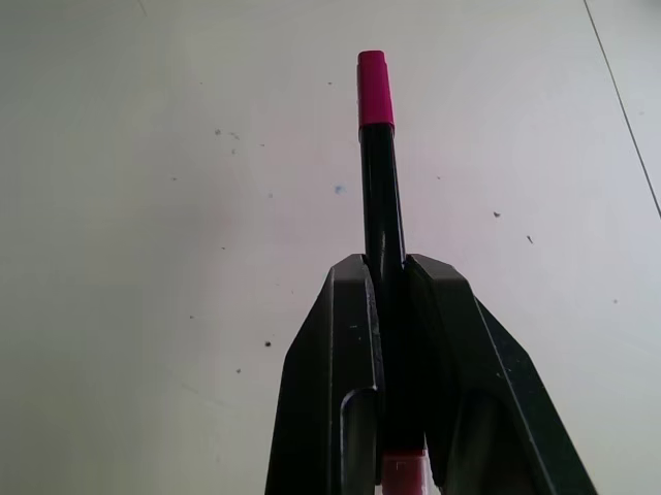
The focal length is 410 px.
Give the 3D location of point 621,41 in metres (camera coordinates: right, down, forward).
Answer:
(0.215, -0.149, 0.291)

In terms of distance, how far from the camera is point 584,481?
51 mm

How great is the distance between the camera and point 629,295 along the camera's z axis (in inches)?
7.84

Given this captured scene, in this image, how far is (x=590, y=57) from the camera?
0.271 meters

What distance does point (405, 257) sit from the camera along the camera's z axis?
0.093m

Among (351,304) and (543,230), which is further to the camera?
(543,230)

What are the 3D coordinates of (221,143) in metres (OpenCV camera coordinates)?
(-0.041, -0.041, 0.163)

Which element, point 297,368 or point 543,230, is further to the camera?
point 543,230

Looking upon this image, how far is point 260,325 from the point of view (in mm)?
139

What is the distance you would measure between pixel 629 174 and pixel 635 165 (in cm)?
1.1

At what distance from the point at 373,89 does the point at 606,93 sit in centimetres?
23.5

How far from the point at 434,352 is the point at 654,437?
171 millimetres

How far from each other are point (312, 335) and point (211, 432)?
0.079 metres

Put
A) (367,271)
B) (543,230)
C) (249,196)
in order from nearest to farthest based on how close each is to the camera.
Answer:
1. (367,271)
2. (249,196)
3. (543,230)

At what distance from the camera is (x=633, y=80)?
0.276m

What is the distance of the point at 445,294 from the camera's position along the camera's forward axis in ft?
0.234

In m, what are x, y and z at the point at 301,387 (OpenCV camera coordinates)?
(-0.003, 0.021, 0.060)

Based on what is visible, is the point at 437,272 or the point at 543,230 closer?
the point at 437,272

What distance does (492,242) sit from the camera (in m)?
0.183

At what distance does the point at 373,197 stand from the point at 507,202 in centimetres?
12.4

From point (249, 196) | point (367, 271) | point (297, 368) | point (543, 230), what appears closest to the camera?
point (297, 368)

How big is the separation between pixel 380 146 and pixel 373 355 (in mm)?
59

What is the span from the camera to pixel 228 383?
0.427 feet
